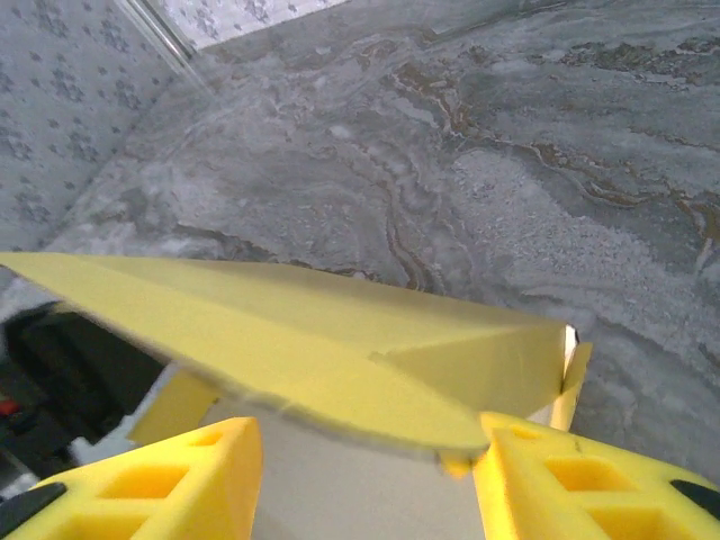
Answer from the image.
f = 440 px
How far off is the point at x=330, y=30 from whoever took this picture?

55.0 centimetres.

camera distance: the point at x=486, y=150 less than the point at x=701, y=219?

No.

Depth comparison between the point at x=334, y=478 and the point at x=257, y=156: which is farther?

The point at x=257, y=156.

